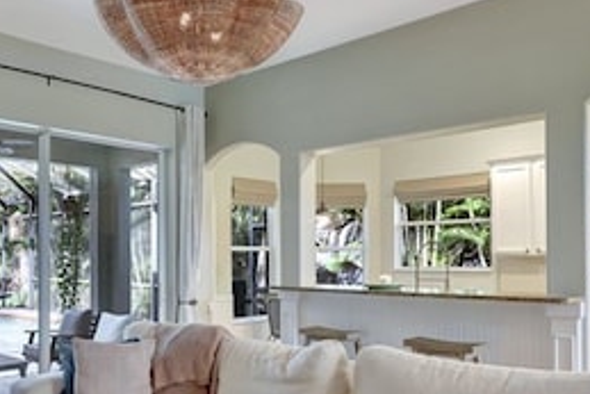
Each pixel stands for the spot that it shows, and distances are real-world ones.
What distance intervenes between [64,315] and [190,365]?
2.13 meters

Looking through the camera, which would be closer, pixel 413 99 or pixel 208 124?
pixel 413 99

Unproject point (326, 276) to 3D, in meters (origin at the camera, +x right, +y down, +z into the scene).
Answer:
(0.37, 1.11, 8.27)

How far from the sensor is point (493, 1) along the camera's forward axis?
4.33m

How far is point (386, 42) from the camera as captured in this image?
15.9ft

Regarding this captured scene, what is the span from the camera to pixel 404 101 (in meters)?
4.70

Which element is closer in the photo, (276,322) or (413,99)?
(413,99)

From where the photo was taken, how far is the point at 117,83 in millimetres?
5223

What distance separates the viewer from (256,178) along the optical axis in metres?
6.94

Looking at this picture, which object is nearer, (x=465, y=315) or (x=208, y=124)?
(x=465, y=315)

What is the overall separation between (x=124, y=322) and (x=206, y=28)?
2.38 metres

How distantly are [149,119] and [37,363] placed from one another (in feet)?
7.65

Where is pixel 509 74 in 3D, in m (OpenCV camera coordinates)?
(1.32, -0.76, 4.24)

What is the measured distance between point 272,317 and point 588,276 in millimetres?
2925

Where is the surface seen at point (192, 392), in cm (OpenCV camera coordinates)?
(-54, 101, 301)

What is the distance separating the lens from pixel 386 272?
7.82m

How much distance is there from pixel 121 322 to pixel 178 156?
2092 mm

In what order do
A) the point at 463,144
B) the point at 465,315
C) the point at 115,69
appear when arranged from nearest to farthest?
the point at 465,315
the point at 115,69
the point at 463,144

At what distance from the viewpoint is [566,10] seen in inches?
159

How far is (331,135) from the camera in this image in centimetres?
509

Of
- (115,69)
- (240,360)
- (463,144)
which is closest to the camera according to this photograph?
(240,360)

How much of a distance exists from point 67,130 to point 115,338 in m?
1.95

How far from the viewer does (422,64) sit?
15.2 ft
